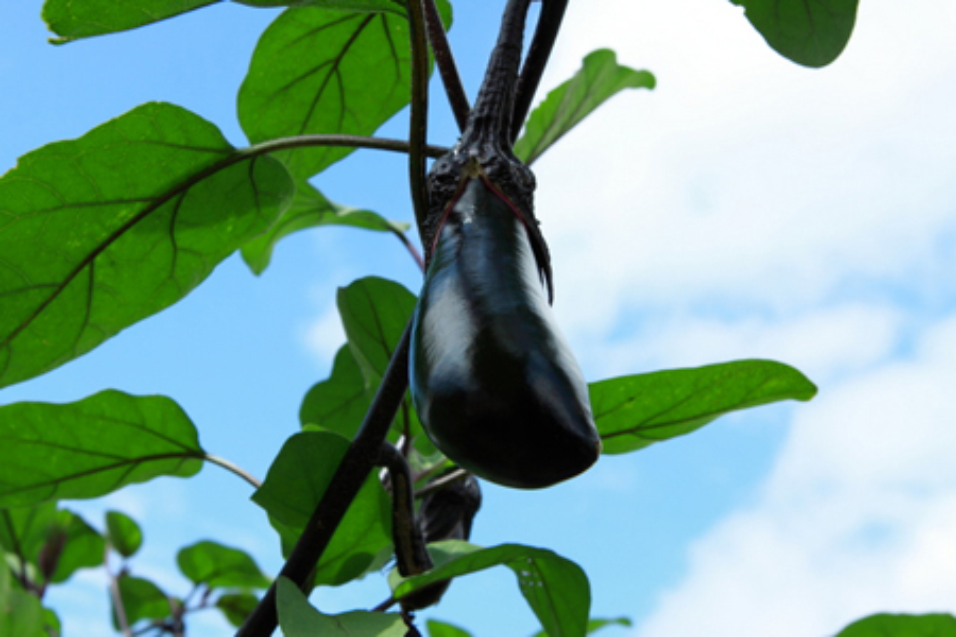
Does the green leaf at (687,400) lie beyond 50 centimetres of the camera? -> Yep.
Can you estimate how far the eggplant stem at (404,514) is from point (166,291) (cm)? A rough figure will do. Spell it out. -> Eighteen centimetres.
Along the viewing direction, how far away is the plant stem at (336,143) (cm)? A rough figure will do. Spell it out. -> Seventy-two centimetres.
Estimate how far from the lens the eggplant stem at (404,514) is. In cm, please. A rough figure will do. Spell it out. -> Sixty-nine centimetres.
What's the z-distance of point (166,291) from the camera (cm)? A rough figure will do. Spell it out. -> Seventy-six centimetres.
